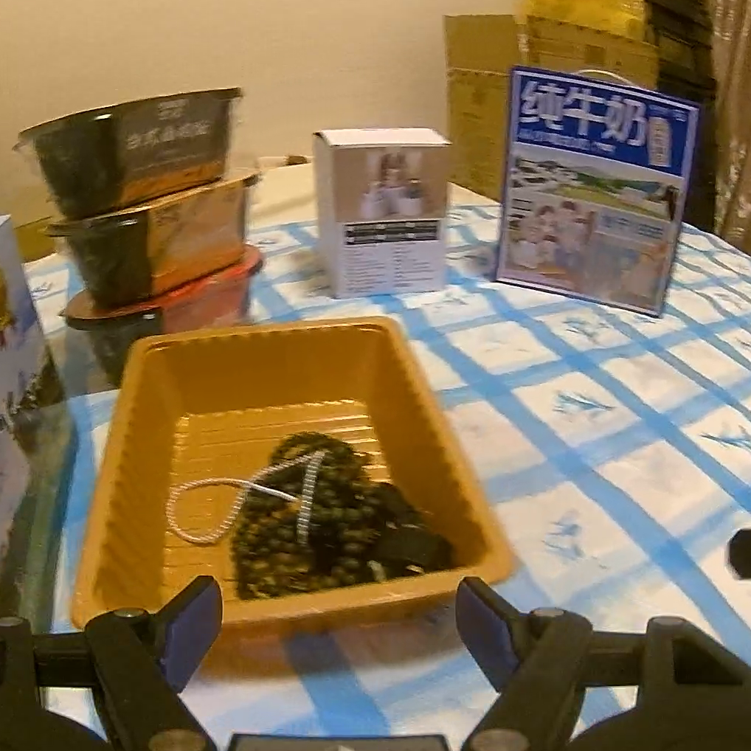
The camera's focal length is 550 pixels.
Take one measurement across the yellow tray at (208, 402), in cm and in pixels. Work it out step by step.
True size ~ 21.0 cm
Edge pixels: (95, 489), (468, 465)
Size in pixels = sqrt((468 - 95)**2 + (489 - 465)**2) = 374 px
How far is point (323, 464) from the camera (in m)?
0.34
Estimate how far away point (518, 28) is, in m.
0.72
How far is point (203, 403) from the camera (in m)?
0.44
